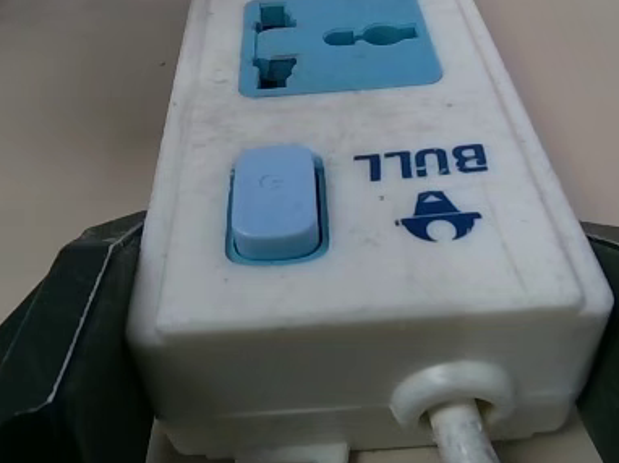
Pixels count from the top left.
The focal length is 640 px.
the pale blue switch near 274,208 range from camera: 7.8 cm.
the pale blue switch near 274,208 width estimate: 1.1 cm.
